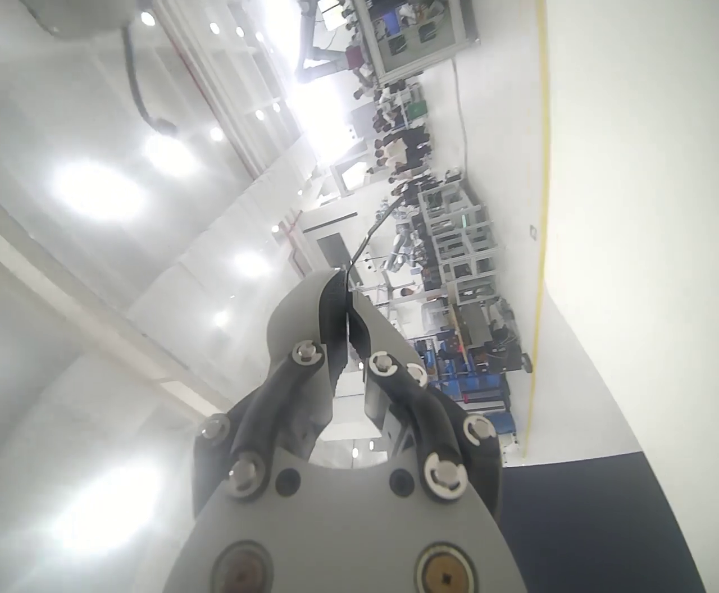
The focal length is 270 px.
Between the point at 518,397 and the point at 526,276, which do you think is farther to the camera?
the point at 518,397

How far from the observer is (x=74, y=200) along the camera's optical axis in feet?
12.40

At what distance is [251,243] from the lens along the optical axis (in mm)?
6218

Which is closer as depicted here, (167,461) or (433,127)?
(167,461)

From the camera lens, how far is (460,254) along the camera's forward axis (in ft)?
12.57

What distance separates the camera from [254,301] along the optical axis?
5.84 meters

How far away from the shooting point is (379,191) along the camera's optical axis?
8183 mm

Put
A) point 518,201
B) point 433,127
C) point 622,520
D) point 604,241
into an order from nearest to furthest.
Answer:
point 604,241 → point 622,520 → point 518,201 → point 433,127

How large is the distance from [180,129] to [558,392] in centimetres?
745.5

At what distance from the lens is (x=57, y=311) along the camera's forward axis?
139.68 inches

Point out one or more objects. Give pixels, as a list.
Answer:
- thin black zip tie strand (367, 238)

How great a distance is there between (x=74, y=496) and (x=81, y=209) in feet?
13.23

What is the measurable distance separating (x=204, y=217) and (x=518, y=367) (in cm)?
638.7

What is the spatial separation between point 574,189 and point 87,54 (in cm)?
668.7

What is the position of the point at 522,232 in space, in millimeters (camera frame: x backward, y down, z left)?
(-2564, -619, -1689)

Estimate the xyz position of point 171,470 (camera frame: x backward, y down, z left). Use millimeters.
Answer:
(-4208, 2870, 2932)

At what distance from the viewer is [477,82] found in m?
2.63

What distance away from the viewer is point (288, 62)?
6600 mm
